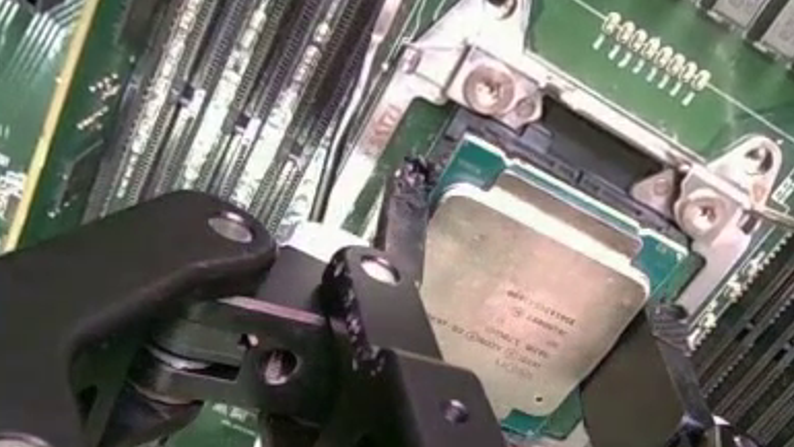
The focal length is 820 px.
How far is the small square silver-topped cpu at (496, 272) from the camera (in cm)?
15.1
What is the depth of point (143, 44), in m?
0.13
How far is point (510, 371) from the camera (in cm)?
15.4
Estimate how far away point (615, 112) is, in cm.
14.4
